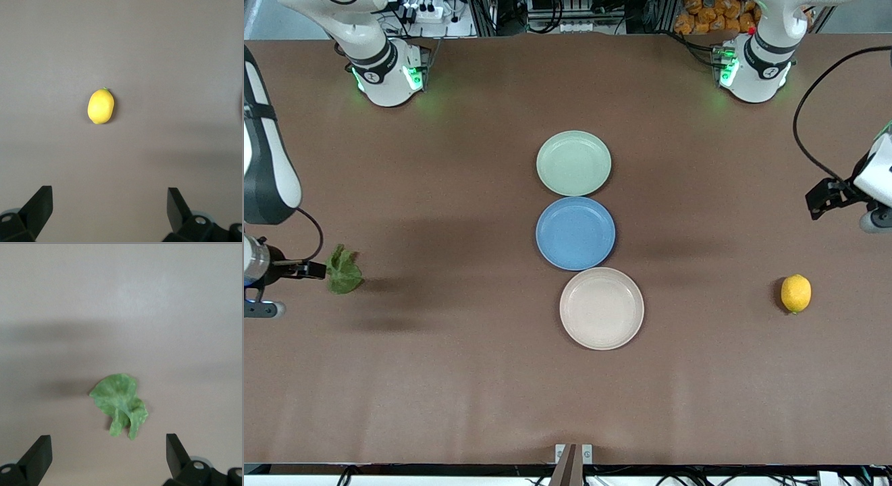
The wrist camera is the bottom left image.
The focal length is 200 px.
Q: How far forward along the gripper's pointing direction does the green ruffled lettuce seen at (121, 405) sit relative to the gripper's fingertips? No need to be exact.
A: 17 centimetres
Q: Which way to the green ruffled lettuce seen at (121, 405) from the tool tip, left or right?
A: Right
